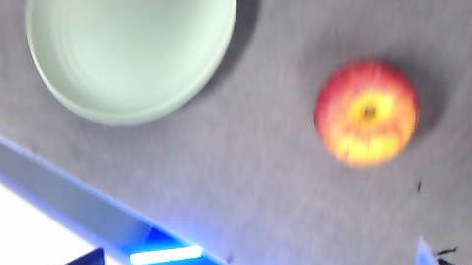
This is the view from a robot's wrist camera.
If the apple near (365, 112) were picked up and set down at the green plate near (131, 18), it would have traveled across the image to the left.
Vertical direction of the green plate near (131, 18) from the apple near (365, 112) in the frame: up
